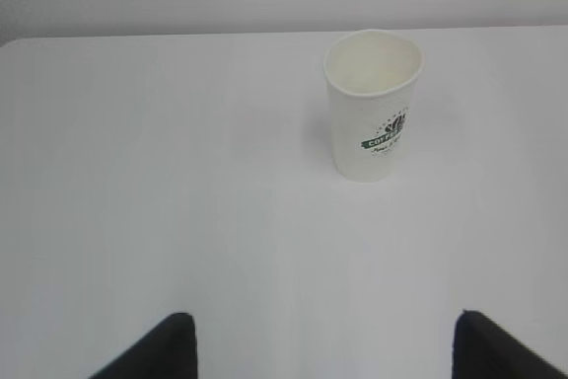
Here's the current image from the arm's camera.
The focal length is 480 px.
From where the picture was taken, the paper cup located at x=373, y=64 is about 0.445 meters away.
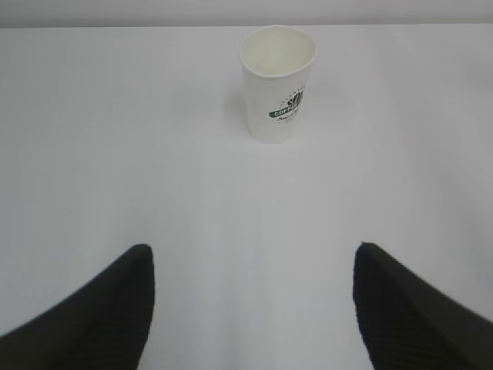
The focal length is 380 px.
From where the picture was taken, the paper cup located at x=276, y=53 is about 0.447 meters away.
